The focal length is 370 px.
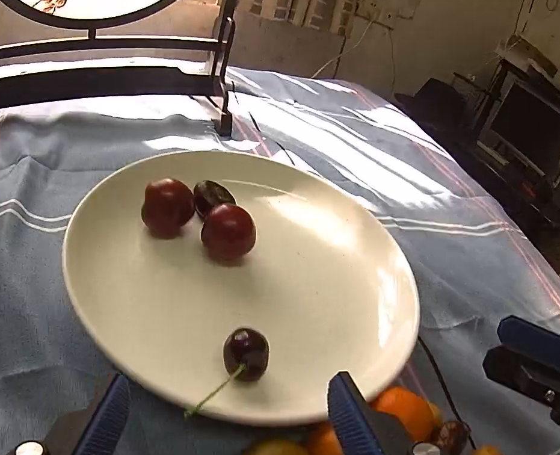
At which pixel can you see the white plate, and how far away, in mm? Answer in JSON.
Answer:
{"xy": [352, 301], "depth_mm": 281}

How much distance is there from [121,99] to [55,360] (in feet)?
1.400

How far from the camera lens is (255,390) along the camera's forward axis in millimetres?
198

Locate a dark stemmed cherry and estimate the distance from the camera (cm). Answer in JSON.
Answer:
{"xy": [245, 353], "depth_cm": 19.3}

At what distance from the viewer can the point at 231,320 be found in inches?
9.29

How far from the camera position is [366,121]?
0.678m

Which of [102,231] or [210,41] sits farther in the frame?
[210,41]

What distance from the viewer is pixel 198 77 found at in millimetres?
482

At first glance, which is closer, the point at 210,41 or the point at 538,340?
the point at 538,340

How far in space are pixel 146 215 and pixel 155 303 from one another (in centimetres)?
7.6

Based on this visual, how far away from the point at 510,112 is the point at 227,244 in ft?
5.512

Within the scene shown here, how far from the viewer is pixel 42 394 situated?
0.154 meters

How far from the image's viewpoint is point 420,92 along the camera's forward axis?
4.374 ft

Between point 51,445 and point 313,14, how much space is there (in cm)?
118.3

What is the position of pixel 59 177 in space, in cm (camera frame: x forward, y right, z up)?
(31.2, -21.1, 5.6)

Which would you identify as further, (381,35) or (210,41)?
(381,35)

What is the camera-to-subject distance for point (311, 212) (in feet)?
1.143

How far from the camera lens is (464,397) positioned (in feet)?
0.799

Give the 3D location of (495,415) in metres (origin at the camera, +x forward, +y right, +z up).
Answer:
(0.234, 0.182, -0.140)
